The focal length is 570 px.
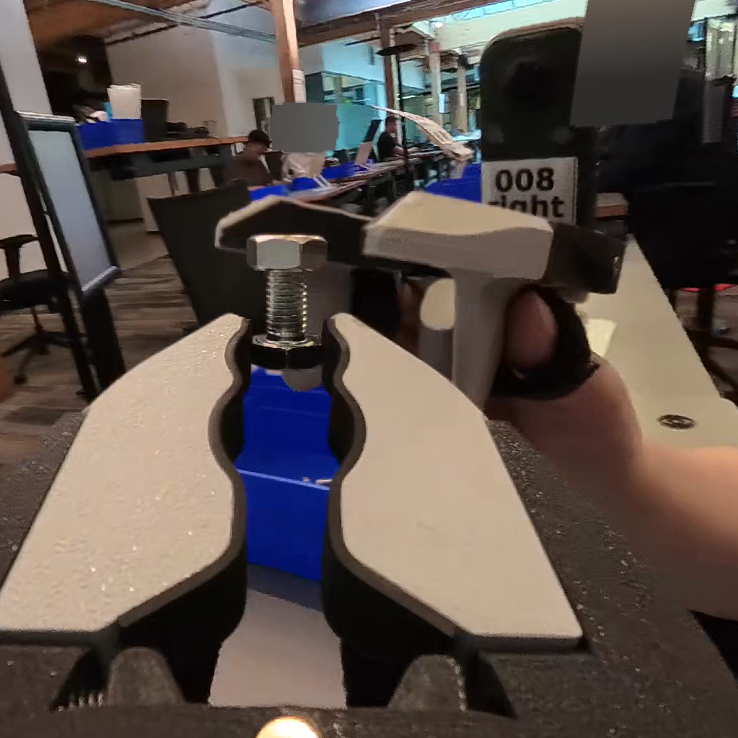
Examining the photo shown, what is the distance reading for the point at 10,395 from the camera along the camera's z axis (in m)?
2.895

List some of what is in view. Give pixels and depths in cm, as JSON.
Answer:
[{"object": "nut", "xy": [282, 349], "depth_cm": 12.8}]

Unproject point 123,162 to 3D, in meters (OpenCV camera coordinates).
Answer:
(-1.079, -0.892, 2.314)

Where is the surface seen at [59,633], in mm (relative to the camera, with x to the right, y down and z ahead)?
(-34, 29, 59)

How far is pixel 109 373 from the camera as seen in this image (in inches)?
42.84

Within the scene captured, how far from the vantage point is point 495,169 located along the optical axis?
24.8 centimetres

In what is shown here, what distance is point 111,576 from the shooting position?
65 millimetres

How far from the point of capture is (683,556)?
32.9 cm

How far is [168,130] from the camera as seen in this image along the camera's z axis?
9.256 ft

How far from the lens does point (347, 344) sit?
0.115 meters

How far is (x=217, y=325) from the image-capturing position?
116 mm
